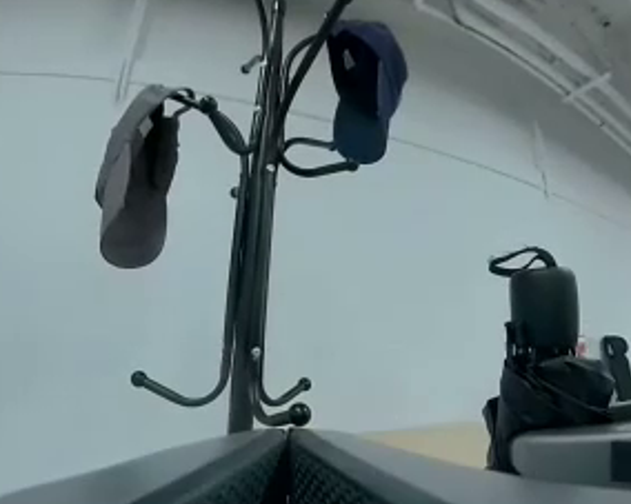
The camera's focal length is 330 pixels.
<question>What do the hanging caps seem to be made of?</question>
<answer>Fabric</answer>
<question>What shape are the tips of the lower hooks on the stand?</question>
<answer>The tips of the lower hooks are round, like small balls.</answer>
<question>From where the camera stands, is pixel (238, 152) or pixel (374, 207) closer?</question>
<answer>pixel (238, 152)</answer>
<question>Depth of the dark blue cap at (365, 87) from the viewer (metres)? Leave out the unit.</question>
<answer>0.58</answer>
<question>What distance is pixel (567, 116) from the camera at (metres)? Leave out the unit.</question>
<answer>2.72</answer>
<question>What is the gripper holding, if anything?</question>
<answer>The gripper does not appear to be holding anything.</answer>
